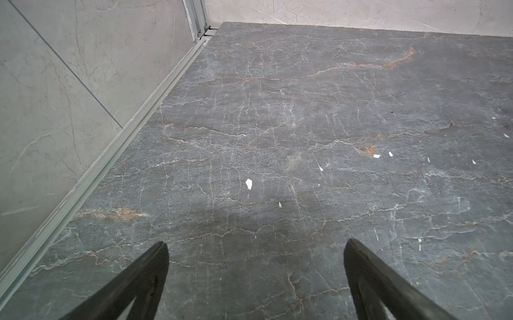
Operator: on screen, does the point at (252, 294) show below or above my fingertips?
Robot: below
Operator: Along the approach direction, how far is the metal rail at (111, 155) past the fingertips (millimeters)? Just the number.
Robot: 177
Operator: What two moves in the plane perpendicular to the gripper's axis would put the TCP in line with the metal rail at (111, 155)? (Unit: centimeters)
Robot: left: 21.1 and down: 3.6
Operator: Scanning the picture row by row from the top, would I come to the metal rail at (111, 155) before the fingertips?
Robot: yes
